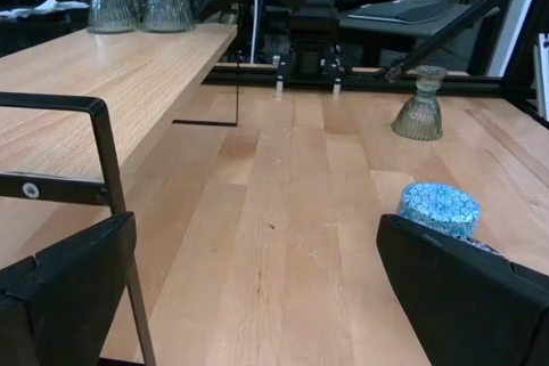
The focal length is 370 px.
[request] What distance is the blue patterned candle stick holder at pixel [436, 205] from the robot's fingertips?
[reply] Around 28.2 centimetres.
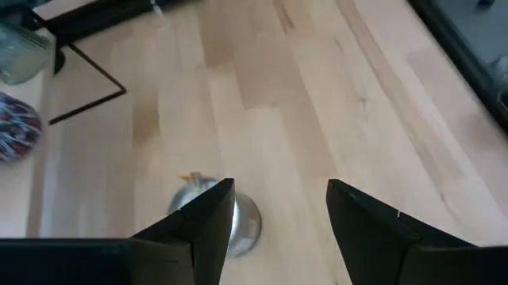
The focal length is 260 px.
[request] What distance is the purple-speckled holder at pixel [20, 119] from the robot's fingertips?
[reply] Around 25.9 centimetres.
